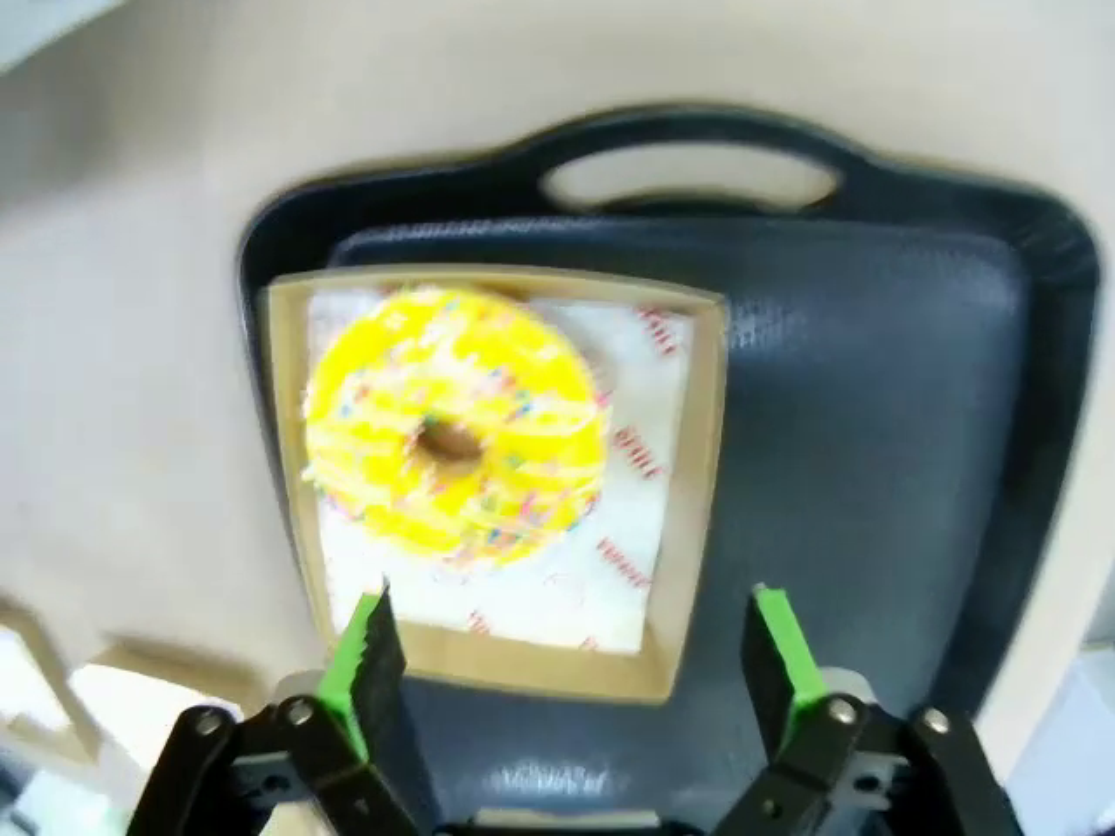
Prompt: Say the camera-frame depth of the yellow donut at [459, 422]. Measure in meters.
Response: ~0.18 meters.

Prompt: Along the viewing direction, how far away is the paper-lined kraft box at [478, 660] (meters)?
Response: ~0.23 meters.

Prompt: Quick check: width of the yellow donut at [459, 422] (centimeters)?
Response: ~9 centimeters.

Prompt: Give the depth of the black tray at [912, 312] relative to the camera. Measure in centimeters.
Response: ~19 centimeters.

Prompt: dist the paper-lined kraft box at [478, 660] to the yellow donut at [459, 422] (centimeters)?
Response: ~10 centimeters.

